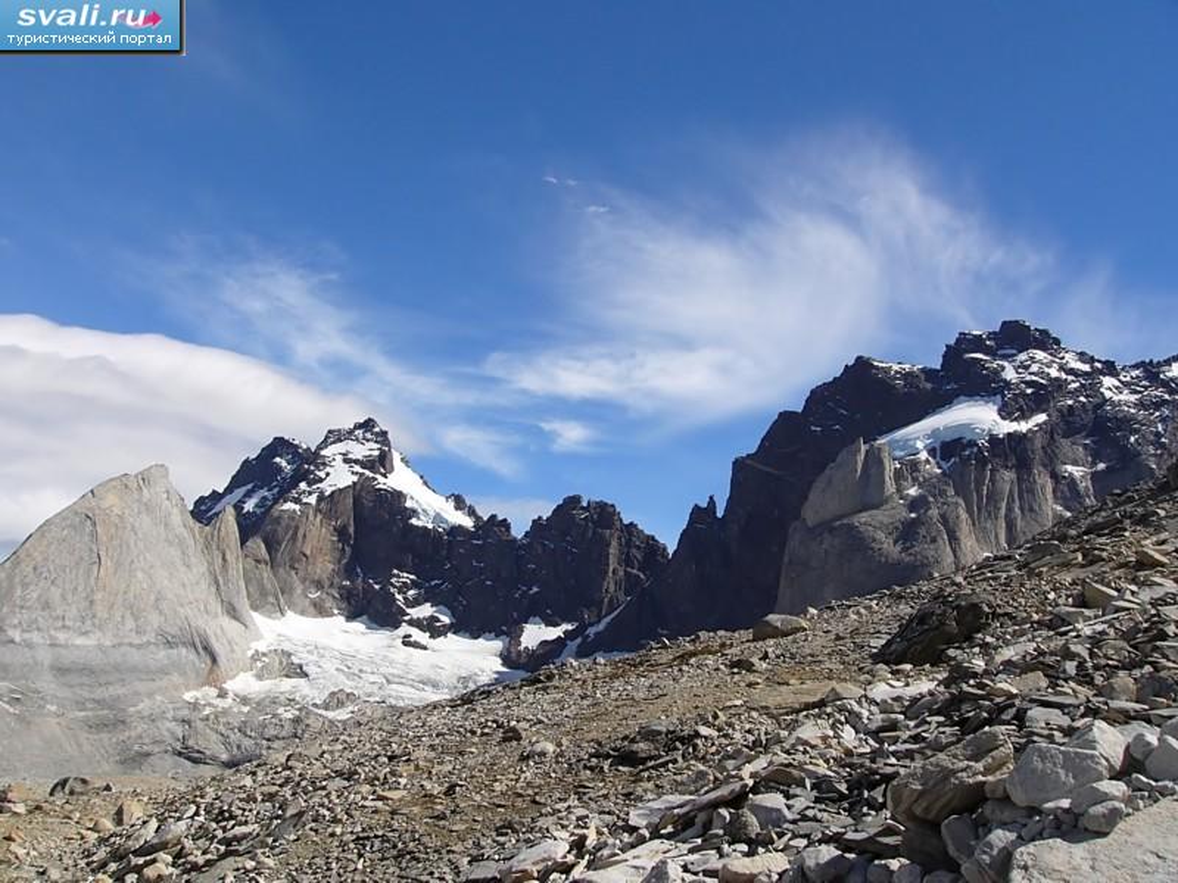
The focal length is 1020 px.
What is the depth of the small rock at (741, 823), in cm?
857.8
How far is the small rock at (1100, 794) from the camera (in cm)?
631.2
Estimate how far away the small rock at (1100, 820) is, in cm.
611.7
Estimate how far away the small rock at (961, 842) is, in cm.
669.5
